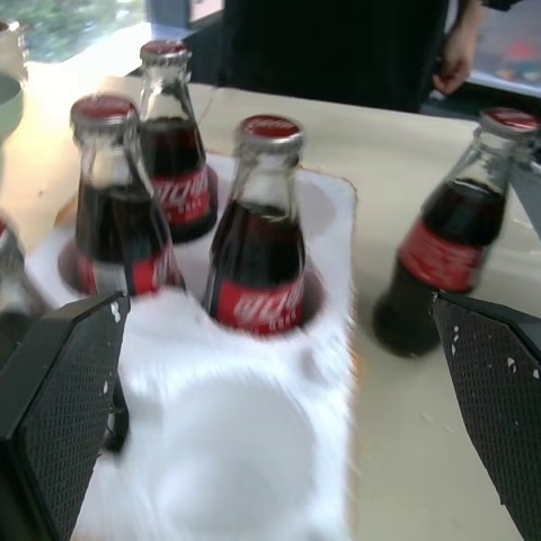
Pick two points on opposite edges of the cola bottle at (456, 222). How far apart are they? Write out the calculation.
True span ~ 17.0 cm
Endpoints: (400, 354), (505, 109)
Span in pixels = sqrt((505 - 400)**2 + (354 - 109)**2) = 267 px
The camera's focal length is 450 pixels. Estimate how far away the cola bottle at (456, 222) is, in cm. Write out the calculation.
Distance = focal length * true span / span in pixels = 450 * 17.0 / 267 = 28.7 cm
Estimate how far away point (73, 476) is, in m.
0.070
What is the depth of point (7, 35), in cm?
55.6
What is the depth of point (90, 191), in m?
0.196
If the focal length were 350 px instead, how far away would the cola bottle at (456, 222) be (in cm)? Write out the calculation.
Distance = focal length * true span / span in pixels = 350 * 17.0 / 267 = 22.3 cm
